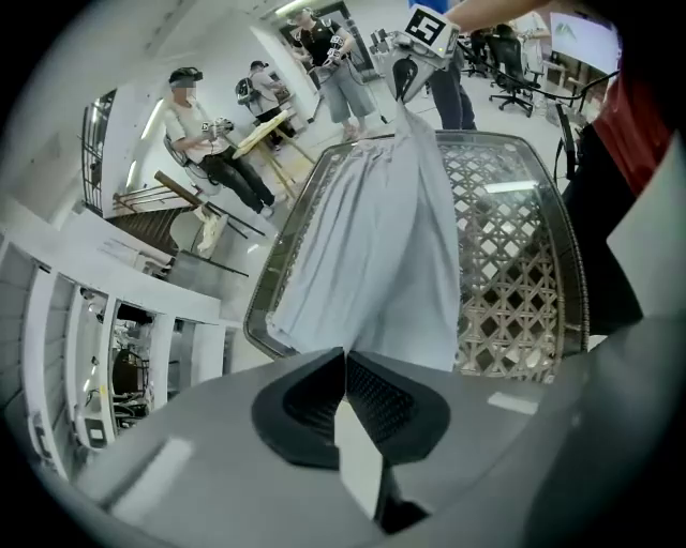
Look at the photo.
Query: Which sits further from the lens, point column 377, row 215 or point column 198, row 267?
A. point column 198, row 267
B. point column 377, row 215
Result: A
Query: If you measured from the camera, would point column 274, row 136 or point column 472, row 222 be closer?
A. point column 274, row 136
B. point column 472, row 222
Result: B
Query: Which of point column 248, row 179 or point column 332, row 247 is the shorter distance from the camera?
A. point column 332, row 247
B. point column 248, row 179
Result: A
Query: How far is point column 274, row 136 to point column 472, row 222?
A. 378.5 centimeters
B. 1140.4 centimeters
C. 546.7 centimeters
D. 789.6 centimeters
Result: A
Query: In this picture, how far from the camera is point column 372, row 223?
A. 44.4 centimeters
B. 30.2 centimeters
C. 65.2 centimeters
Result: B
